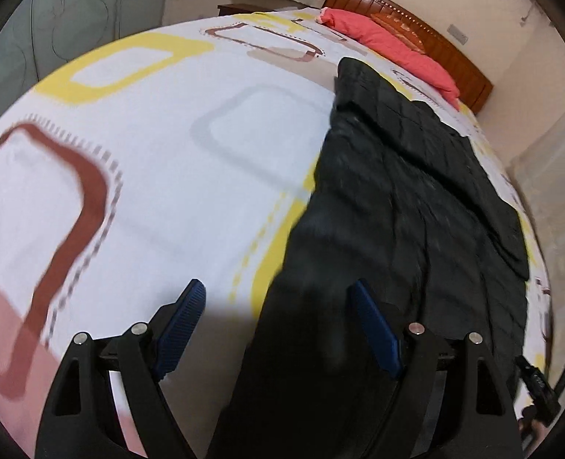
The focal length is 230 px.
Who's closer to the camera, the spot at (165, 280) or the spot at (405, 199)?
the spot at (165, 280)
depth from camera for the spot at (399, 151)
approximately 20.6 cm
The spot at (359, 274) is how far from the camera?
approximately 13.6 cm
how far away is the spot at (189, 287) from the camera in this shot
approximately 9.7 cm
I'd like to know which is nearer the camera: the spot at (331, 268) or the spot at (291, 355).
the spot at (291, 355)
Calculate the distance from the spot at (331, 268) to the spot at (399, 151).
approximately 15.8 cm
